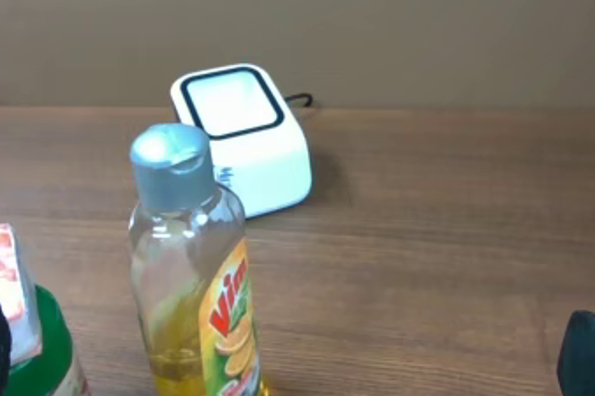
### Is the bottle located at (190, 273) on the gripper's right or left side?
left

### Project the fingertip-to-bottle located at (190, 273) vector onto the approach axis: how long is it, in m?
roughly 0.111m

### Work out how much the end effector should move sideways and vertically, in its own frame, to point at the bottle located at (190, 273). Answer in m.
left 0.038m, down 0.076m

